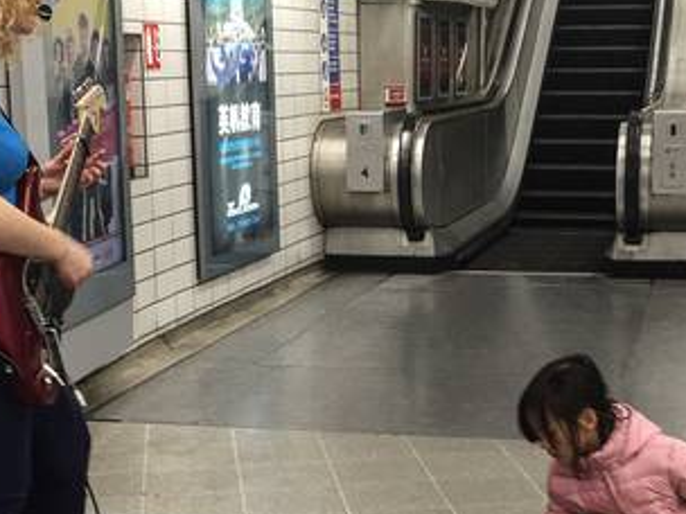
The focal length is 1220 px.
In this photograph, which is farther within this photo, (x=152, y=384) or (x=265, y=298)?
(x=265, y=298)

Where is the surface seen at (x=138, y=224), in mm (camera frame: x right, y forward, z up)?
(-954, 5737, 153)

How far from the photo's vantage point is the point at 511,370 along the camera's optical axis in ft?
18.2

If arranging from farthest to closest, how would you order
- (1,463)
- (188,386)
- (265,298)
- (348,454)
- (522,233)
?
1. (522,233)
2. (265,298)
3. (188,386)
4. (348,454)
5. (1,463)

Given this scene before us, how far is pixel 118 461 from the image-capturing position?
4297 millimetres

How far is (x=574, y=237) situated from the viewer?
9.50m

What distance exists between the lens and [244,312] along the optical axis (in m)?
6.92

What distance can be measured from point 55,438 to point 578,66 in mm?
10045

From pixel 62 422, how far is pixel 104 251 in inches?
105

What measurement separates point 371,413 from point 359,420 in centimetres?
11

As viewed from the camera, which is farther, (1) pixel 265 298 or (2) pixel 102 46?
(1) pixel 265 298

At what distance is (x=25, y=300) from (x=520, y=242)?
753 centimetres

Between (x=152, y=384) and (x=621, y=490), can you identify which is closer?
(x=621, y=490)

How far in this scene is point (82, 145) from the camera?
2427 mm

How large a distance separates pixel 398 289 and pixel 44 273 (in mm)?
5540

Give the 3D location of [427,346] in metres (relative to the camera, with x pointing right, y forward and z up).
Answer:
(0.42, 6.09, -0.44)

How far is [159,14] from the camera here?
5984 millimetres

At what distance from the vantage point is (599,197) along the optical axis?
10077 millimetres

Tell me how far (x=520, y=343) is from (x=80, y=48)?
262 cm

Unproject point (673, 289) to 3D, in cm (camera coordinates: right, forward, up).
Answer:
(207, 762, -20)

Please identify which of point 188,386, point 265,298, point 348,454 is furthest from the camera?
point 265,298

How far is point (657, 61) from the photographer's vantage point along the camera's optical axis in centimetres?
1061

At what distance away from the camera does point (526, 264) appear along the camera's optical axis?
8475 mm
